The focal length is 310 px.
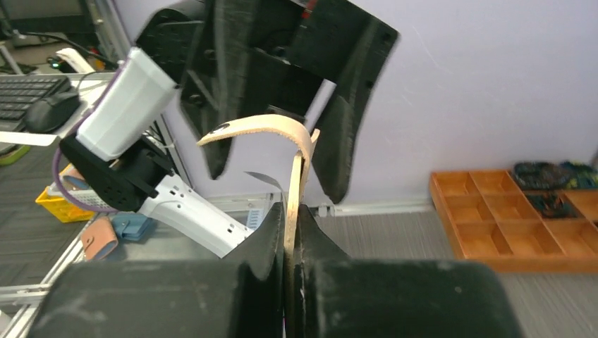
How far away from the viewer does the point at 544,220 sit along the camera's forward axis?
60.6 centimetres

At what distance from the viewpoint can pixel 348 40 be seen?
202 millimetres

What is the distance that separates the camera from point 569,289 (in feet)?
1.763

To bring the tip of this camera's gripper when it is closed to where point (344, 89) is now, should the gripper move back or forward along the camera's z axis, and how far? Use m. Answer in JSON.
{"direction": "forward", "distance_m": 0.050}

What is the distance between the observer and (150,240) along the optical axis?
0.756 meters

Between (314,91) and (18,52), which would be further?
(18,52)

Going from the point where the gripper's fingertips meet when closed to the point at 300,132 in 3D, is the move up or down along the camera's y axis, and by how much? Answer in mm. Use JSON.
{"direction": "up", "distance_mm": 35}

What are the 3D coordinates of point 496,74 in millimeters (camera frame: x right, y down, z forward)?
(407, -200, 613)

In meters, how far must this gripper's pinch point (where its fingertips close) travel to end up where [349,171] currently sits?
0.052

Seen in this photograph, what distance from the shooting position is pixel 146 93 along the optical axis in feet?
1.056

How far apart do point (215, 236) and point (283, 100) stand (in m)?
0.302

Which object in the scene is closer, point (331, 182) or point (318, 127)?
point (331, 182)

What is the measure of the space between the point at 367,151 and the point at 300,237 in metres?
0.671

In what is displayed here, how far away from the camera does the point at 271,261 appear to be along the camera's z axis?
76mm

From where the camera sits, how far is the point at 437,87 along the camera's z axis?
637mm

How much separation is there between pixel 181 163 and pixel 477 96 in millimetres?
703

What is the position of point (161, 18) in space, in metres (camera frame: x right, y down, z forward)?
(-0.117, -0.135, 0.264)

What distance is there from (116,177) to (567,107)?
0.867 metres

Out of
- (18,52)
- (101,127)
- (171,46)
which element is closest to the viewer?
(171,46)

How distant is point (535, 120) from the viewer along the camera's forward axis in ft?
2.193

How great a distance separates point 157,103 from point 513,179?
76.3 cm

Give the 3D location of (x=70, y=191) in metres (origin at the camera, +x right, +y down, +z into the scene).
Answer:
(-0.364, 0.030, 0.490)

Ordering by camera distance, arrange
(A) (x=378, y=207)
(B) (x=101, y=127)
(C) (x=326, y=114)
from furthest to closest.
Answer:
1. (A) (x=378, y=207)
2. (B) (x=101, y=127)
3. (C) (x=326, y=114)

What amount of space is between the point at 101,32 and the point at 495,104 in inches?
31.90

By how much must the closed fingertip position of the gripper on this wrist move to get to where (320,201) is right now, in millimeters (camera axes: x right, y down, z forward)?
(72, 59, 683)

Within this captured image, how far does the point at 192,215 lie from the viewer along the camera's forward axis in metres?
0.452

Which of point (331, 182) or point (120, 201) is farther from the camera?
point (120, 201)
